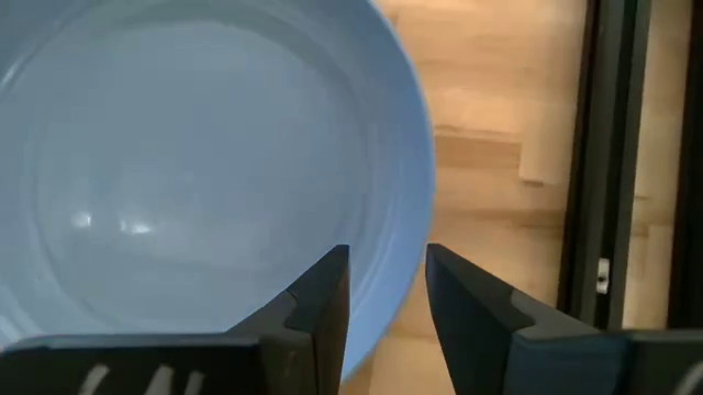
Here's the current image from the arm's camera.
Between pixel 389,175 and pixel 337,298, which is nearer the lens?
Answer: Pixel 337,298
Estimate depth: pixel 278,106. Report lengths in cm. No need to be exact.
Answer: 20 cm
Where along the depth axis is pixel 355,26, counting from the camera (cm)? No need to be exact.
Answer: 19 cm
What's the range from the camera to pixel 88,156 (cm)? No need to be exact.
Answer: 20 cm
